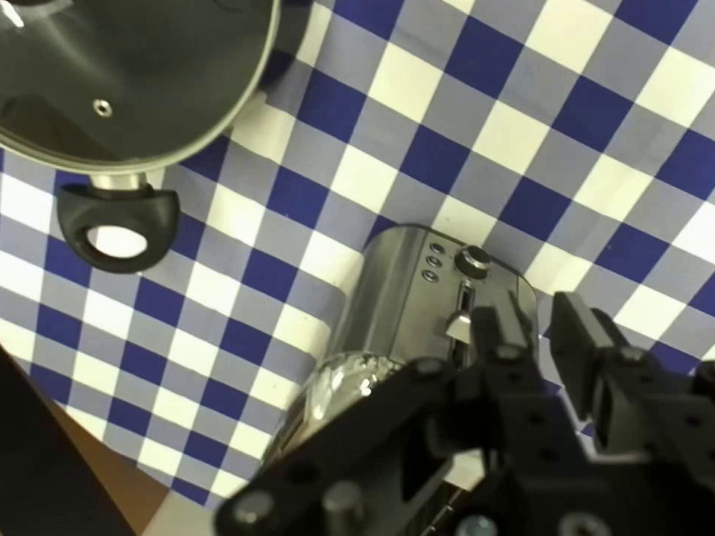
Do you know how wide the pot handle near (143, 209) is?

Roughly 2.9 inches

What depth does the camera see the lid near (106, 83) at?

Roughly 15.8 inches

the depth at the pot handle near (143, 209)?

Roughly 13.5 inches

